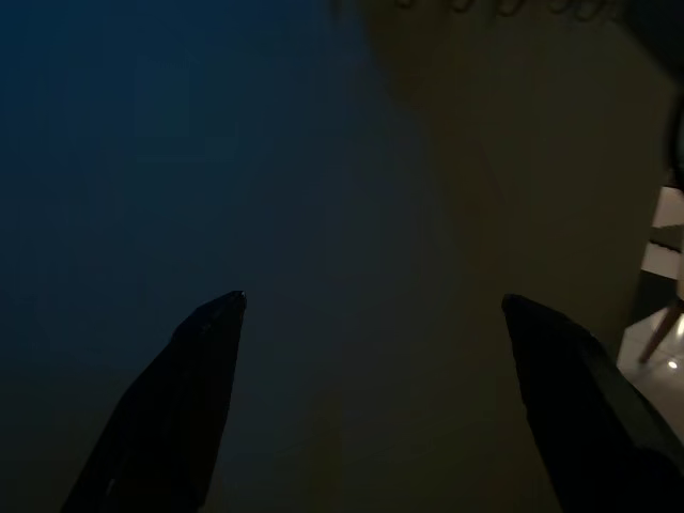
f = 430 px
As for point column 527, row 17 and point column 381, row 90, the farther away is point column 527, row 17.
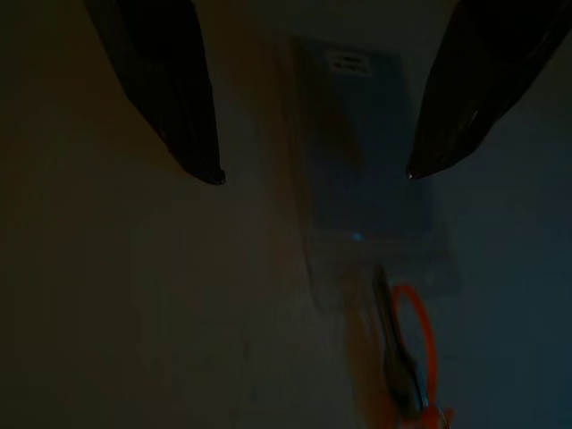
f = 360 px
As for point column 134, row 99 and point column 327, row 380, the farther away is point column 327, row 380.
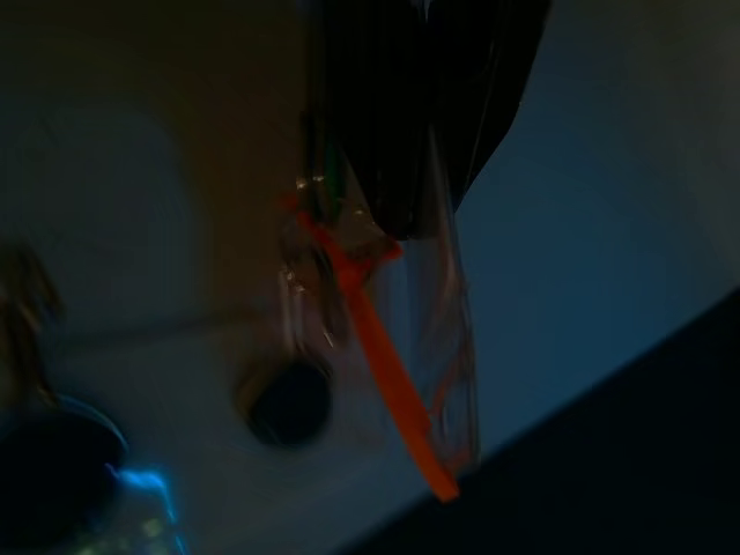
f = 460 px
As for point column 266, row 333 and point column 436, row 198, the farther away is point column 266, row 333.
